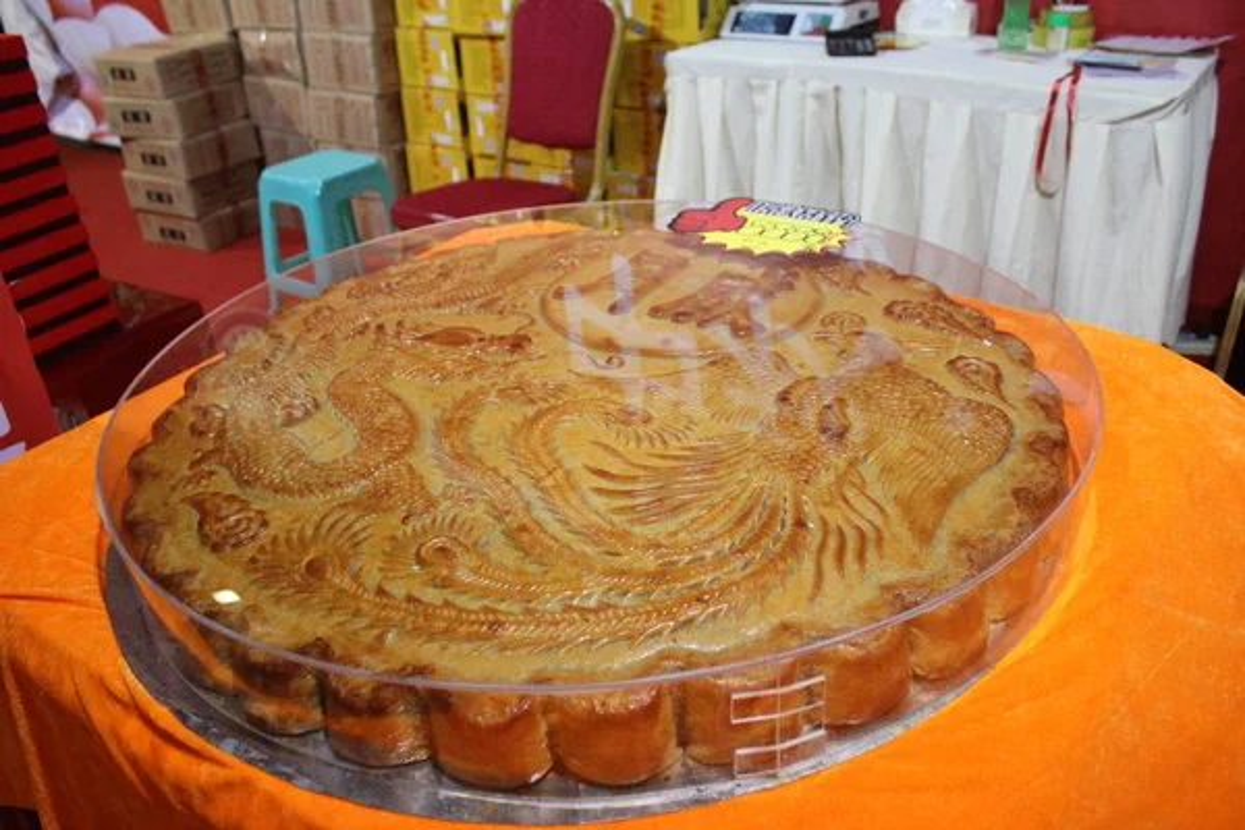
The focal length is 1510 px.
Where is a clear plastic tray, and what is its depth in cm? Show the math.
Position in the image: (646, 708)
Endpoints: (164, 633), (1061, 567)
Size in pixels = sqrt((1061 - 164)^2 + (633 - 567)^2) = 899 px
Real size: about 85.4 cm
Distance = focal length * real size / size in pixels = 1510 * 85.4 / 899 = 143.4 cm
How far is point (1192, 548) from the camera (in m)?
1.547
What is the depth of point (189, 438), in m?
1.636
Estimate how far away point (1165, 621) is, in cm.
149.2
